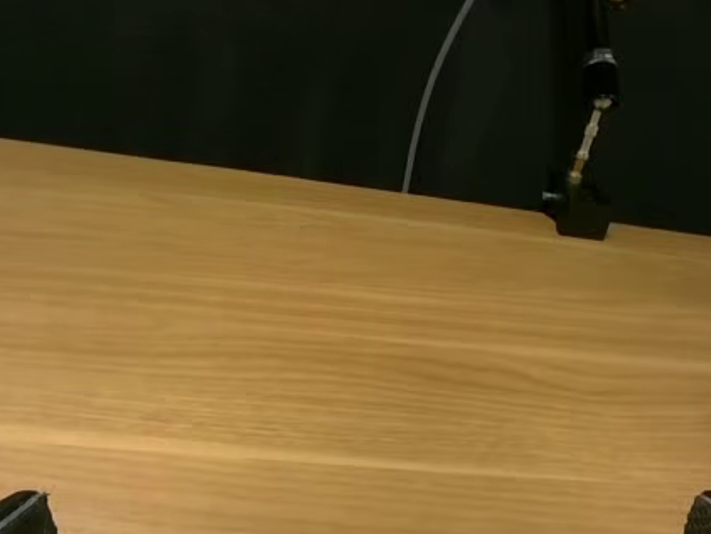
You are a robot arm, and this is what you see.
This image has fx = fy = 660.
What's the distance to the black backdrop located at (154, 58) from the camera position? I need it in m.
0.65 m
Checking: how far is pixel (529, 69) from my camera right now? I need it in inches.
26 in
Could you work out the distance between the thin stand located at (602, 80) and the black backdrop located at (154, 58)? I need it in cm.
42 cm
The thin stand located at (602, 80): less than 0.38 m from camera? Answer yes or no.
No
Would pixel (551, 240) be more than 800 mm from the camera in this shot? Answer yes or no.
No
